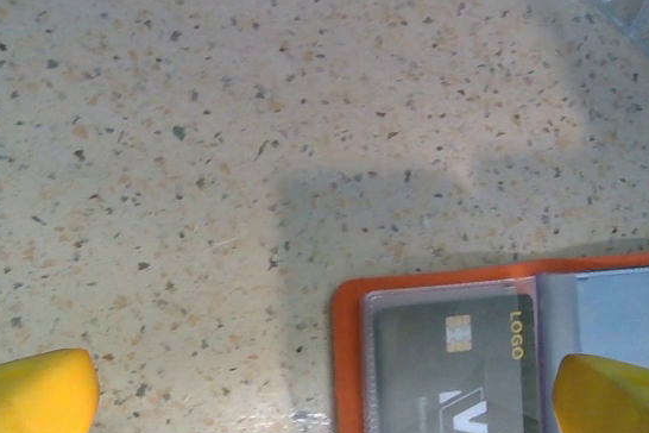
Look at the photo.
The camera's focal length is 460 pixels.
the black VIP credit card at [460, 399] depth along approach from fingertips ... 3.4 cm
in-hand camera vertical offset from the tool axis to the black VIP credit card at [460, 399] ... down by 4.5 cm
TCP lateral offset to the black VIP credit card at [460, 399] ... right by 4.3 cm
